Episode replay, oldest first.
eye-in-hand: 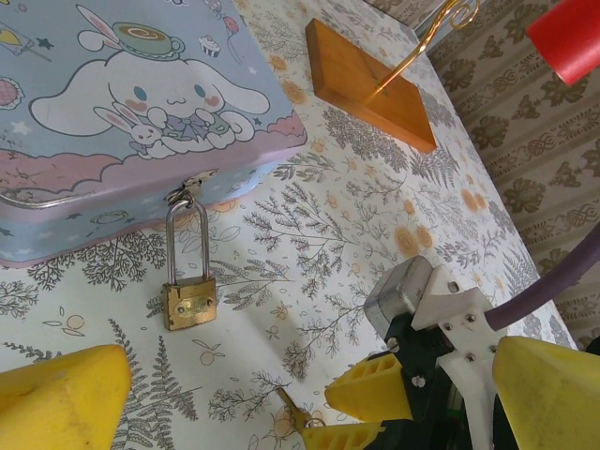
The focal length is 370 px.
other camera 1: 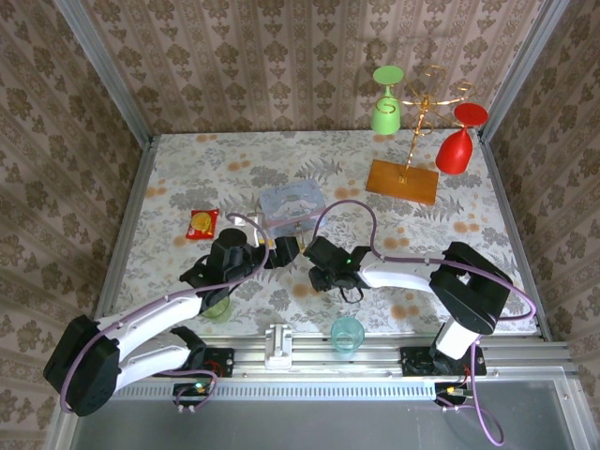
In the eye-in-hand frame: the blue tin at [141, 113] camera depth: 17 centimeters
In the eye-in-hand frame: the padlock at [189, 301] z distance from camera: 21 centimeters
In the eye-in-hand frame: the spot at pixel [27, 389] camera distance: 7 centimeters
